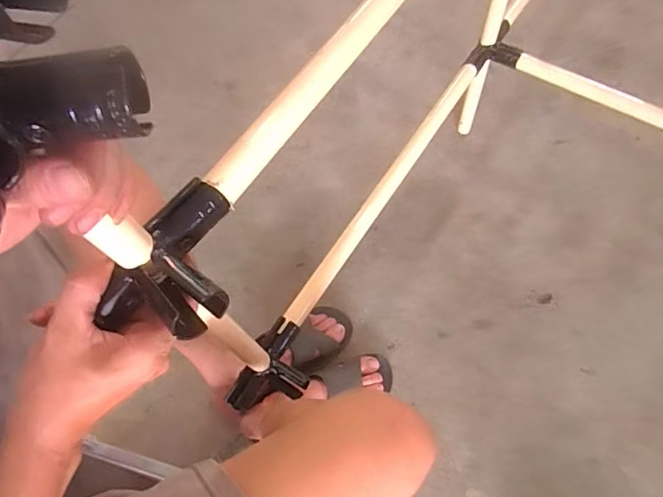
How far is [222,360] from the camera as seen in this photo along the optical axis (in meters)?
0.708

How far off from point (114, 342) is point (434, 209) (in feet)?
2.501

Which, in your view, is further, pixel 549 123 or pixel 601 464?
pixel 549 123

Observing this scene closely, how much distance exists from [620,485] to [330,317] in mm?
507

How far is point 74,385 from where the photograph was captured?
0.969ft

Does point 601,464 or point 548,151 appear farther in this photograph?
point 548,151

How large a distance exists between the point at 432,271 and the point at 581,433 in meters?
0.350

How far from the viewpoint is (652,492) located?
723mm

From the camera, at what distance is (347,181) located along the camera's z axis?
1.009 meters

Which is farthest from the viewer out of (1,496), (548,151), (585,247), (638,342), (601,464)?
(548,151)

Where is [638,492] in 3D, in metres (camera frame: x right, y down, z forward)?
(0.449, 0.356, 0.725)

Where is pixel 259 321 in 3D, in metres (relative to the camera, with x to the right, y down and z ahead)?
(-0.128, 0.132, 0.890)

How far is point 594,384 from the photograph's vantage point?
2.654 ft

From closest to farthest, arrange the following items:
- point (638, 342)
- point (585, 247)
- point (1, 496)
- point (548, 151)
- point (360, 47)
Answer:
point (1, 496)
point (360, 47)
point (638, 342)
point (585, 247)
point (548, 151)

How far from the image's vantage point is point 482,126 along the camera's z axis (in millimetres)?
1058

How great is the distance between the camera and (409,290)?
0.904 m

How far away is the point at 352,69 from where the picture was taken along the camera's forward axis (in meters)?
1.182

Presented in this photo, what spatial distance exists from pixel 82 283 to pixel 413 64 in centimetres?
104.7

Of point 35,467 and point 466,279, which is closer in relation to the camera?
point 35,467

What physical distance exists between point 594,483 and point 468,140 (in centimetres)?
66.3

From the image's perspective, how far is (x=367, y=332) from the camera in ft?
2.871

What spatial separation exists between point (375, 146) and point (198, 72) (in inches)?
18.66

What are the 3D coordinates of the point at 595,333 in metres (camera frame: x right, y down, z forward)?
(0.452, 0.145, 0.848)
